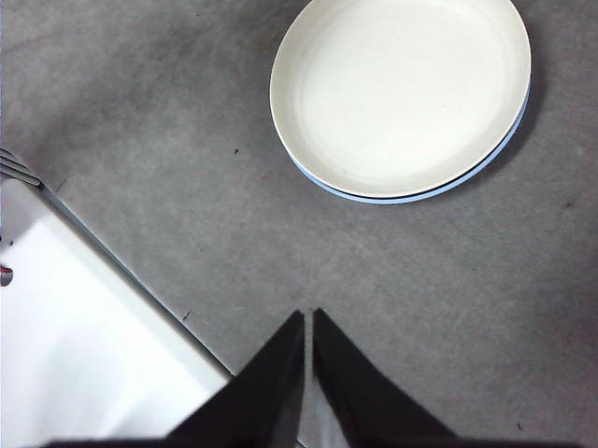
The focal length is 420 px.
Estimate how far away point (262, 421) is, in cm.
7.0
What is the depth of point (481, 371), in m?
0.29
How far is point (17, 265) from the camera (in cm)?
44.4
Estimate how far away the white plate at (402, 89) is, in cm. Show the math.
Actual size: about 19.7 cm
Opposite edges: (270, 102), (526, 102)
Size in pixels = 526 - 270 = 256 px
Distance from the camera = focal length * actual size / size in pixels = 420 * 19.7 / 256 = 32.3 cm
